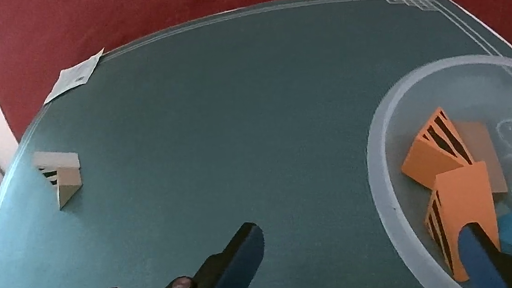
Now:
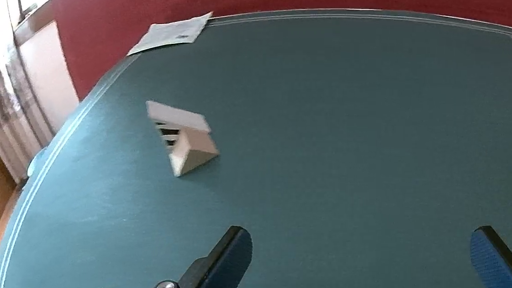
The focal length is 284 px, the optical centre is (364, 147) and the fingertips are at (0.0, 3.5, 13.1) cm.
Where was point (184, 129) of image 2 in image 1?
[59, 169]
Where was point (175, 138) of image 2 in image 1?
[56, 178]
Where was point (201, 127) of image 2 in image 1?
[74, 164]
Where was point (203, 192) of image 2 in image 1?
[72, 219]
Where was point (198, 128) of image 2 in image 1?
[71, 165]
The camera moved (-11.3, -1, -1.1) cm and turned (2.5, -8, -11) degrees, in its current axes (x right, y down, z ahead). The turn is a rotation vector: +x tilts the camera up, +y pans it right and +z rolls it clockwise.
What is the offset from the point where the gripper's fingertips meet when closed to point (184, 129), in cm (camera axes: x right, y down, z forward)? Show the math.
Same point in image 1: (59, 169)
Lens distortion: too large to triangulate
Estimated depth ≈ 18.0 cm
Right of the camera ≈ -13.4 cm
Down from the camera ≈ -1.3 cm
Offset = (right, down, depth) - fingertips = (-13.4, -1.3, 18.0) - (0.0, 3.5, 13.1) = (-13.4, -4.8, 4.9) cm
If I closed now, would that point be between the fingertips? no
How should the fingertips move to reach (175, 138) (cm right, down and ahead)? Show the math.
Same point in image 1: (56, 178)
Lens distortion: too large to triangulate
Estimated depth ≈ 17.9 cm
Right of the camera ≈ -14.3 cm
Down from the camera ≈ -0.7 cm
Offset = (right, down, depth) - fingertips = (-14.3, -0.7, 17.9) - (0.0, 3.5, 13.1) = (-14.3, -4.2, 4.8) cm
If I closed now, would that point be between the fingertips? no
